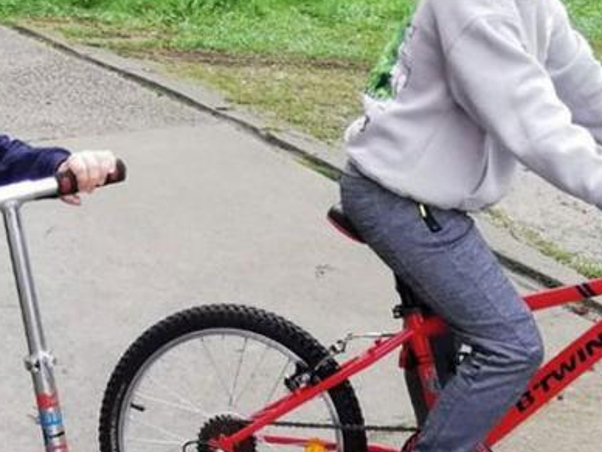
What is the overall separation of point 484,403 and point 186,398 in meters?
0.80

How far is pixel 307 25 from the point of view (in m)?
9.71

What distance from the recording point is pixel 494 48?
3.23 meters

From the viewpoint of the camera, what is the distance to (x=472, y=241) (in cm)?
344

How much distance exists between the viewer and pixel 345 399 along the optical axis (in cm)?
364

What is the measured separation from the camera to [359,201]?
346cm

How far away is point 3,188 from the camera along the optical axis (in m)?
2.68

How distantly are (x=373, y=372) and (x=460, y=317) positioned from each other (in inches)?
50.1

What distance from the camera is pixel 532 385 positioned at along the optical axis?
358 cm

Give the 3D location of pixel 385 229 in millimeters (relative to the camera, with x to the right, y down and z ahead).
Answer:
(190, 8, 3419)

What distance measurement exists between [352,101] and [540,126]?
14.8 feet

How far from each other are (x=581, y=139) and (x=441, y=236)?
372mm

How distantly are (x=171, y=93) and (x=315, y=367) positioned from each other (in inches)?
160

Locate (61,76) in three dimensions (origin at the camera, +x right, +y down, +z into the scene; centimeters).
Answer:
(-123, -77, 774)

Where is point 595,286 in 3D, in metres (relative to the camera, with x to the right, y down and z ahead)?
(0.66, 0.14, 3.43)

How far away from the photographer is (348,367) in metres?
3.59

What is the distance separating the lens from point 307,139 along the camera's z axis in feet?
22.4
